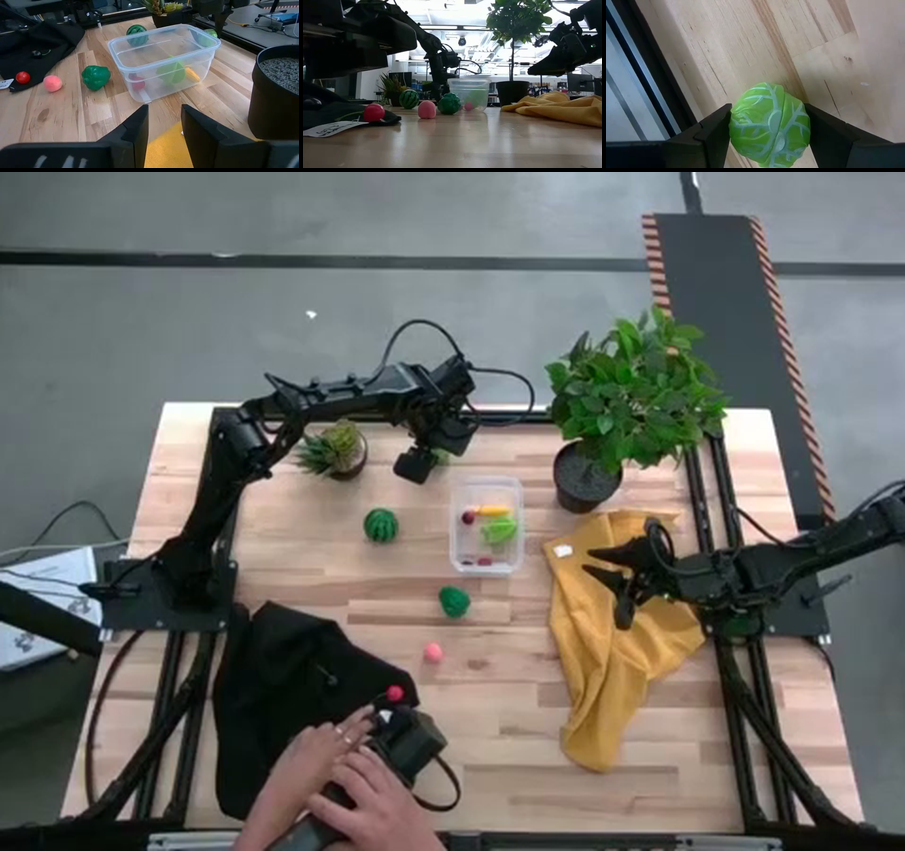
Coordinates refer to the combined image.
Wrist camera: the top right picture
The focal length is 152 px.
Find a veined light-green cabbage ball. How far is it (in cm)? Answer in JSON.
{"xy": [770, 125], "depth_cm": 8.1}
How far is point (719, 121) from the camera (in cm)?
7.6
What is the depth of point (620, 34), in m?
0.12
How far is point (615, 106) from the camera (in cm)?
16.2
